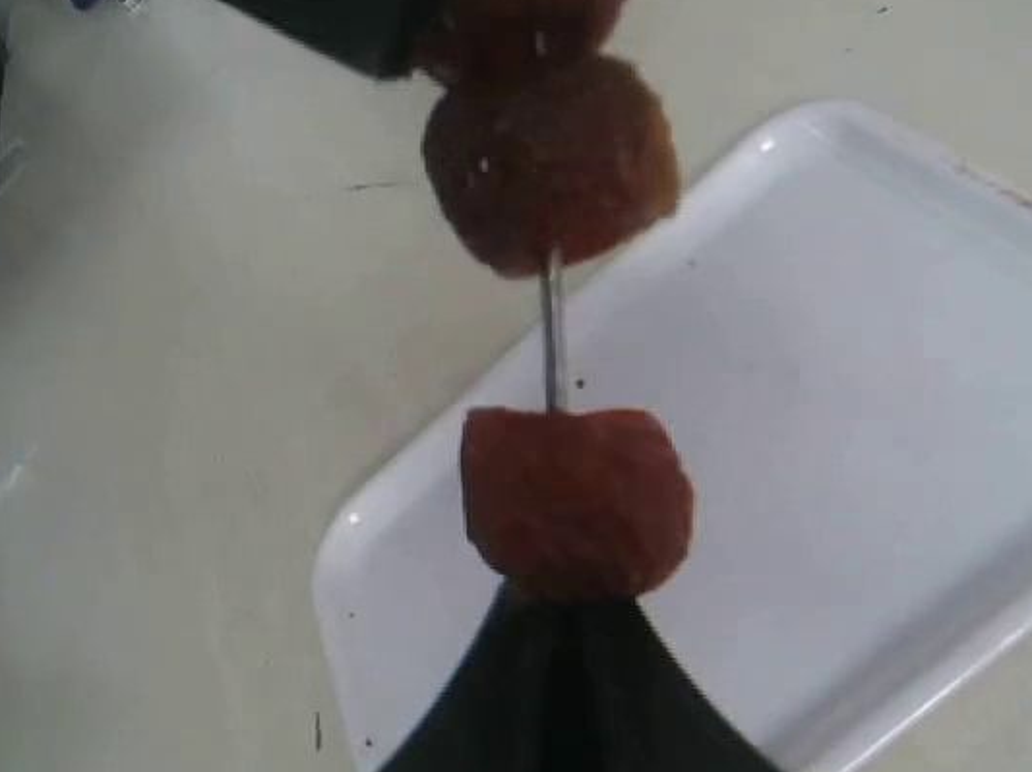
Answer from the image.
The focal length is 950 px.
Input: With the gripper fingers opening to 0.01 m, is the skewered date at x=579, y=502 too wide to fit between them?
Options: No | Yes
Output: Yes
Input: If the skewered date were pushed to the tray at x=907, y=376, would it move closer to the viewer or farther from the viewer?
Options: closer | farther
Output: farther
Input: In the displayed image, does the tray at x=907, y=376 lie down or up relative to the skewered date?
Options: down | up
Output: up
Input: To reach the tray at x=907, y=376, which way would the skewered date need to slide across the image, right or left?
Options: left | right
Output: right
